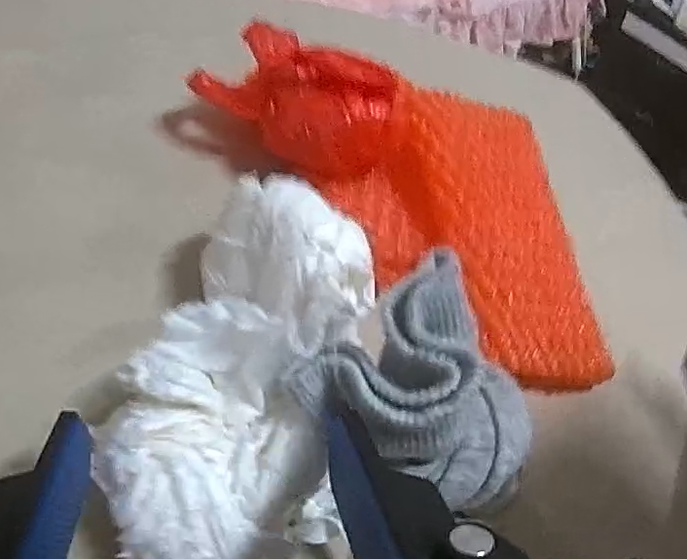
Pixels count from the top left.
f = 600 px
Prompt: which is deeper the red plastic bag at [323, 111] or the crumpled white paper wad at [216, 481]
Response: the red plastic bag

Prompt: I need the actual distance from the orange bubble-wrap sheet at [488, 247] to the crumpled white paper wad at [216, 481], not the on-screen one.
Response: approx. 5.4 inches

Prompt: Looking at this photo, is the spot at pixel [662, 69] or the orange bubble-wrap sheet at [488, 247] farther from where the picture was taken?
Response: the spot at pixel [662, 69]

